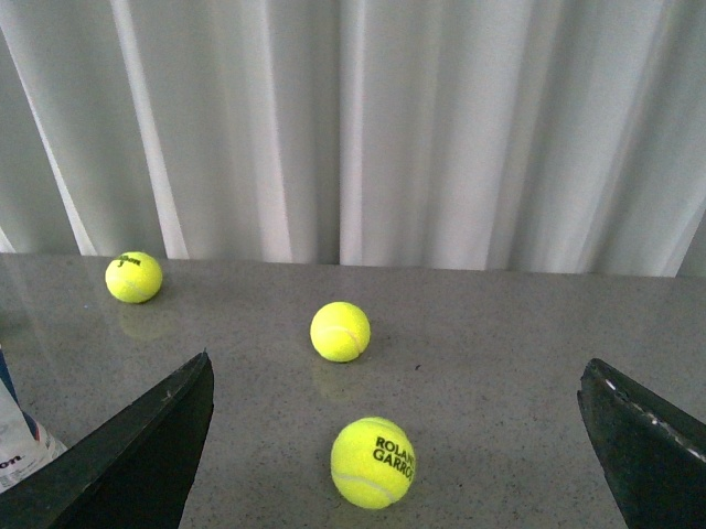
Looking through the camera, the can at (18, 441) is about 29.6 centimeters away.
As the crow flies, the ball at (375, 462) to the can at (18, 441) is 24.8 centimeters.
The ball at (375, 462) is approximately 6.6 centimeters in width.
